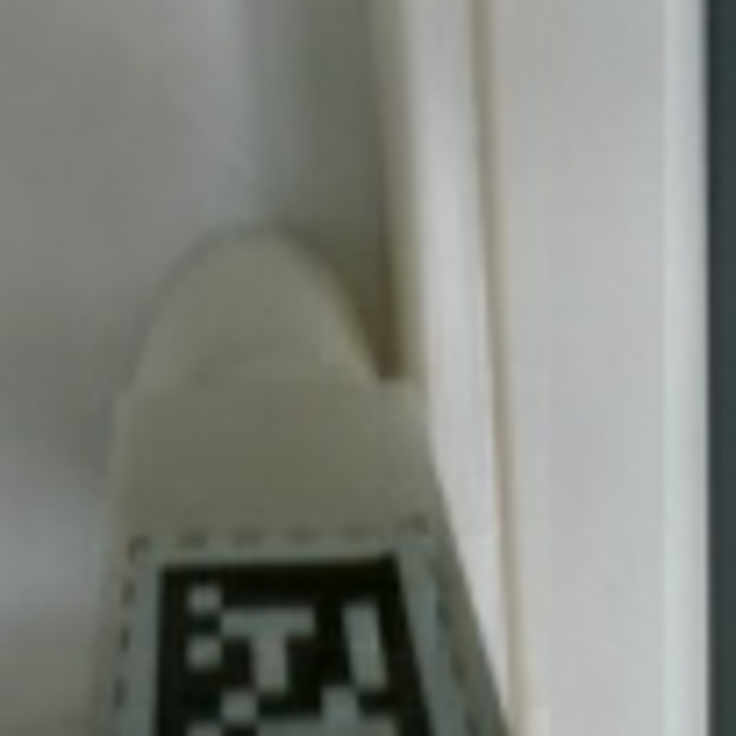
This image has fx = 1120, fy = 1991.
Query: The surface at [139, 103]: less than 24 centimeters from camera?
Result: yes
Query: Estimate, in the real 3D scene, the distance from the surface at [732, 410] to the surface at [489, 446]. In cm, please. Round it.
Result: approximately 5 centimeters
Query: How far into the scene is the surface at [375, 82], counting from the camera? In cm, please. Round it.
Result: approximately 14 centimeters
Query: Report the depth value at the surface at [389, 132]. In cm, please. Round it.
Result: approximately 13 centimeters
